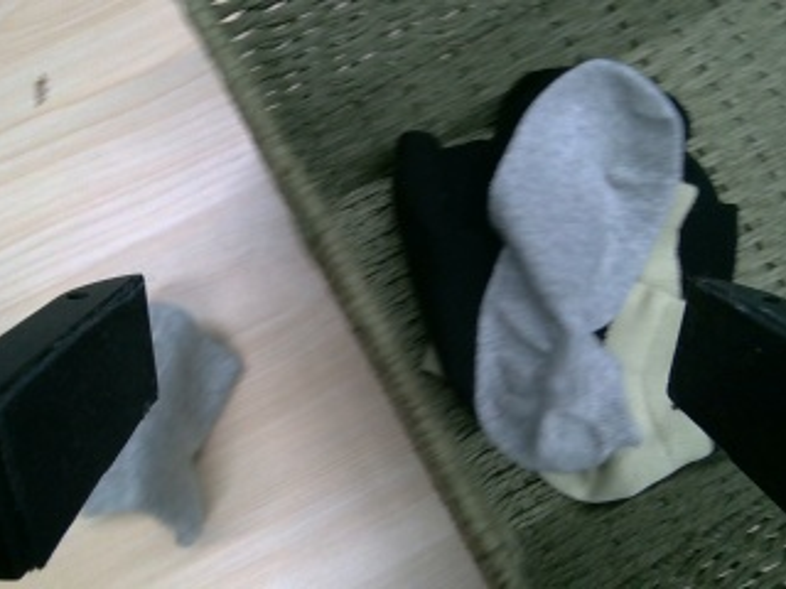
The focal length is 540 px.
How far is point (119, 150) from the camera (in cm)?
25.7
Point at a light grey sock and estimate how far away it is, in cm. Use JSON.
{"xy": [590, 168], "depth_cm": 21.4}
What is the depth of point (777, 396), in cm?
7.4
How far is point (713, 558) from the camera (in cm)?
21.8
